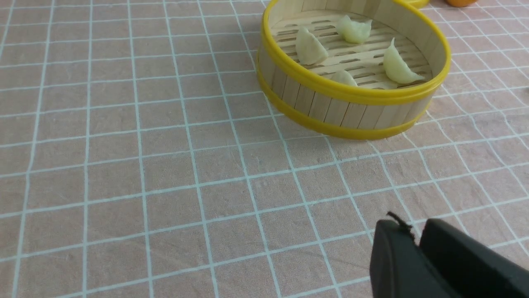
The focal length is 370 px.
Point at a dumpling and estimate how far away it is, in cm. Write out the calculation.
Position in the image: (313, 54)
Edges: (297, 55), (317, 40)
Span in pixels = sqrt((317 - 297)**2 + (55 - 40)**2) = 25 px
True span ~ 2.9 cm
Distance from the camera = focal length * true span / span in pixels = 370 * 2.9 / 25 = 42.9 cm
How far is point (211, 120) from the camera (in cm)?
40.6
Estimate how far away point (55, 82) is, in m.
0.41
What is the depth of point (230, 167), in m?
0.37
